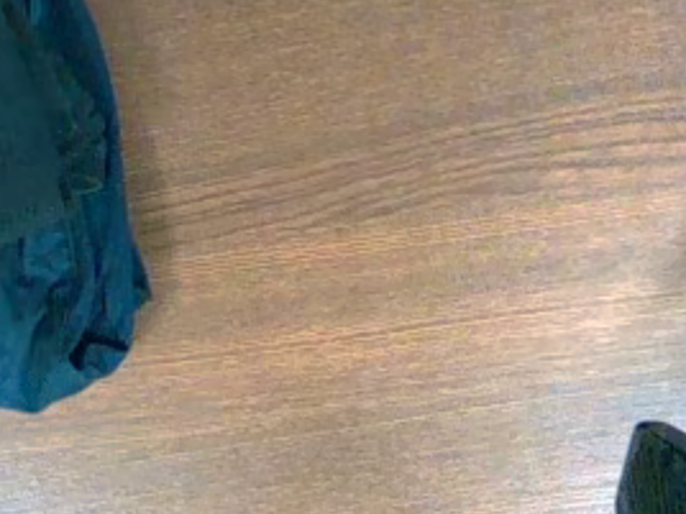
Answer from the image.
Less than 0.69 m from the camera: is that where the spot at pixel (372, 19) is? (Y/N)
Y

How far does the spot at pixel (438, 412) lie from the point of view of this shot, in m? A rough figure will do. Just the number.
0.46

What distance is there between the spot at pixel (336, 382) and the spot at pixel (546, 336), in m? A rough figure will do. Just the number.
0.11

From where this photo was taken, how far away is the spot at pixel (497, 34), in m? A rough figure will do. Just the number.
0.45

